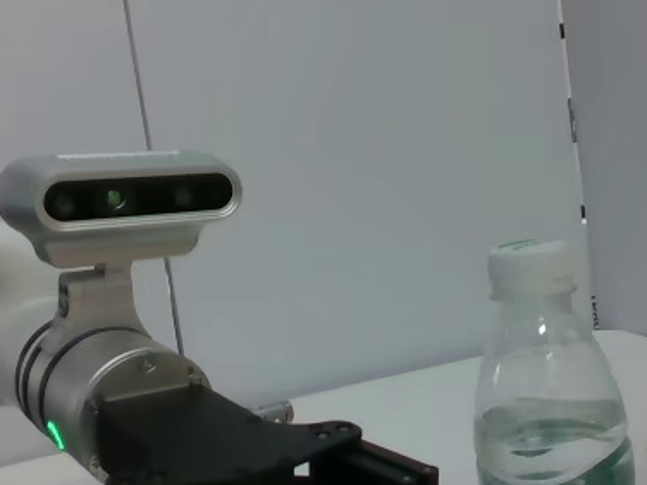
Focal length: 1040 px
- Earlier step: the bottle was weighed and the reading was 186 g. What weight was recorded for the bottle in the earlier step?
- The recorded weight was 186 g.
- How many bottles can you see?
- Just one.
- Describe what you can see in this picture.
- A robot arm with a camera mounted on it and a black gripper is on the left, with a clear, partly filled bottle on a white surface to the right.
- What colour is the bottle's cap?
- The bottle's cap is white.
- Which is at less depth: the spot at x=546, y=129 or the bottle near x=560, y=461?
- The bottle near x=560, y=461.
